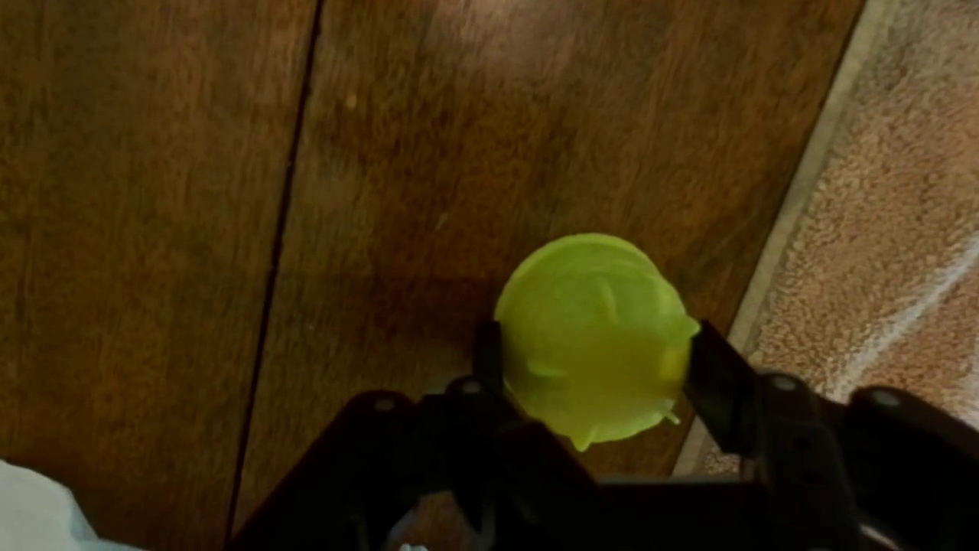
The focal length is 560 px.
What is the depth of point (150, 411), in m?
0.168
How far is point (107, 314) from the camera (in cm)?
15.9
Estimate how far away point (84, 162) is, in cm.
14.8
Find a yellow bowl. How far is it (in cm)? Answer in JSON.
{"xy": [600, 327], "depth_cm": 14.1}
